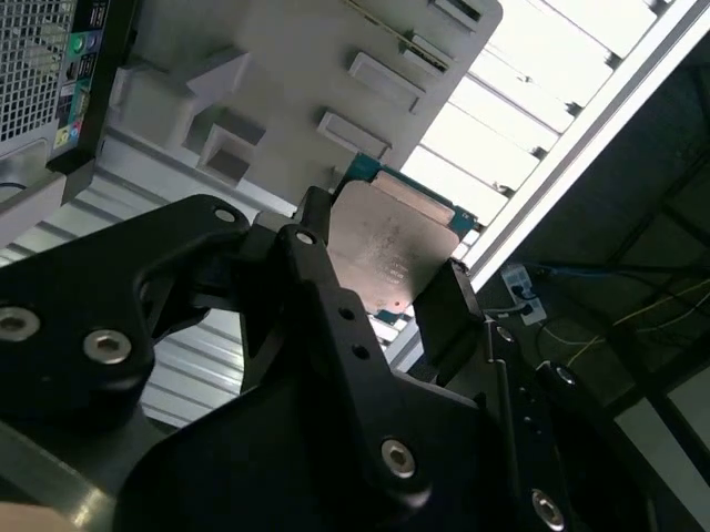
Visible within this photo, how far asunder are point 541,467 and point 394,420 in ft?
0.095

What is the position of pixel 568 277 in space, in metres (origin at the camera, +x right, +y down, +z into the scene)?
(0.659, 0.043, 1.338)

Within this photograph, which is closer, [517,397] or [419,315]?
[517,397]

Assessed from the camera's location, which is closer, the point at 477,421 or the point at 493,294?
the point at 477,421

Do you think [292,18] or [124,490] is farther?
[292,18]

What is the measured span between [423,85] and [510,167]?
0.102m

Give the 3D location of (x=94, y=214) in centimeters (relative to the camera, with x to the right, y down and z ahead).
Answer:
(-23.5, -4.5, 39.6)

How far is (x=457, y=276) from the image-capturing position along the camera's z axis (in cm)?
14.1

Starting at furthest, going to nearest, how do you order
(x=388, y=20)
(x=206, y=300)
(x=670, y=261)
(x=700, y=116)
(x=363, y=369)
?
(x=670, y=261) > (x=700, y=116) > (x=388, y=20) > (x=206, y=300) > (x=363, y=369)

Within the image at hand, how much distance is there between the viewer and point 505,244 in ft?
1.305

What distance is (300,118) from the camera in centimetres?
33.9

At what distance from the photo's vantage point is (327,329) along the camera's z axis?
78 mm

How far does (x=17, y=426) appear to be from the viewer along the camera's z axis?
51 millimetres

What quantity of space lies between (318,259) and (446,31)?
26.9 centimetres

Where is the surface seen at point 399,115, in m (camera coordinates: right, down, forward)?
(0.035, -0.113, 0.333)

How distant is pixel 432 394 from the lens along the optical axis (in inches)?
3.46

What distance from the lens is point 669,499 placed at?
8.4 centimetres

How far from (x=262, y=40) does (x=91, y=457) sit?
1.041 feet

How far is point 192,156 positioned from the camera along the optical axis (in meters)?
0.365

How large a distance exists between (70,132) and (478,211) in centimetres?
33.0

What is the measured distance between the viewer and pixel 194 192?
38.3cm

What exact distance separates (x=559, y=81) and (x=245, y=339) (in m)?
0.326

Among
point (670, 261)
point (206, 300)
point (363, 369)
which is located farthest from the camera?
point (670, 261)
